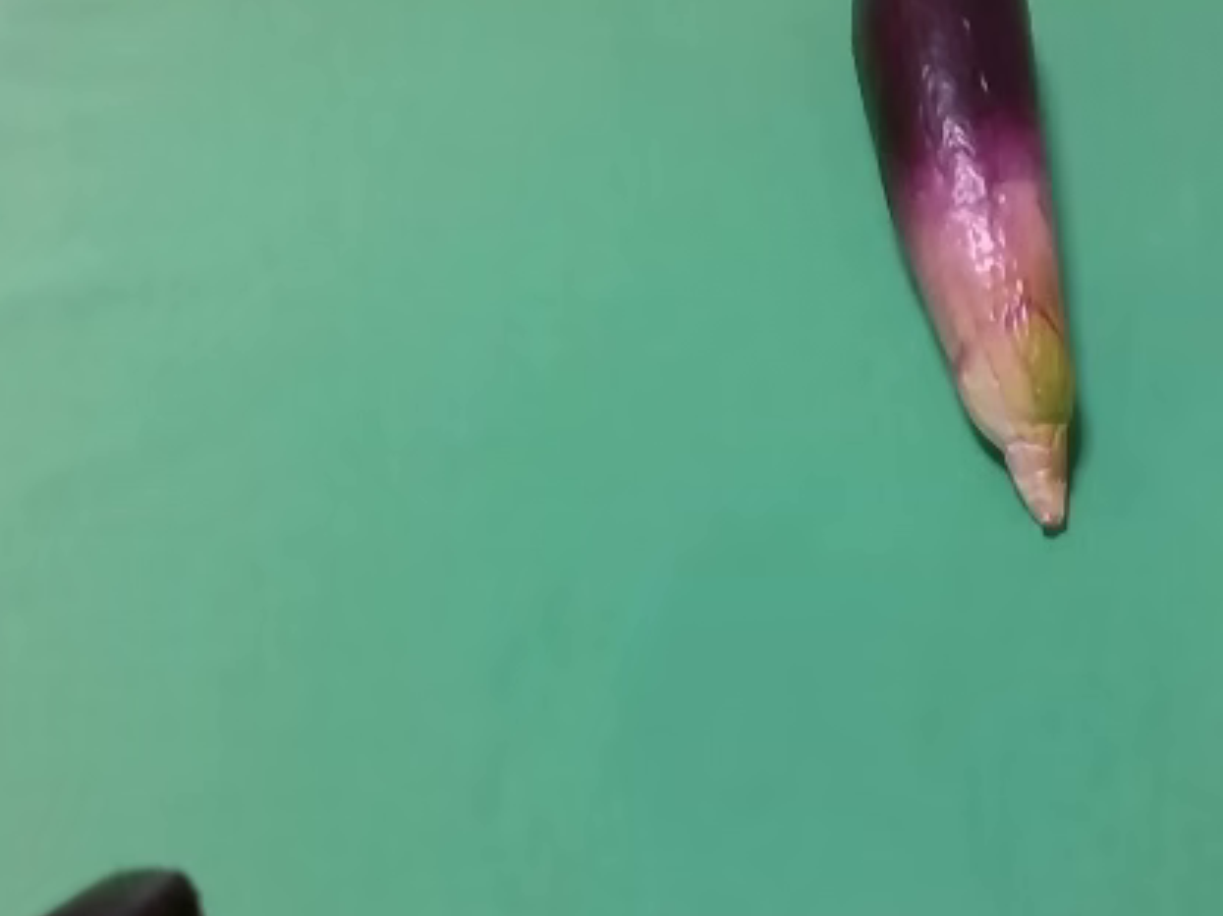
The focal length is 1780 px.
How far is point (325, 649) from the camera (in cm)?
38.1
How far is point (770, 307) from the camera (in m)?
0.438
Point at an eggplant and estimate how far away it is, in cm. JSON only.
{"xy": [968, 178], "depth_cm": 41.1}
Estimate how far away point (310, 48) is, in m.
0.466
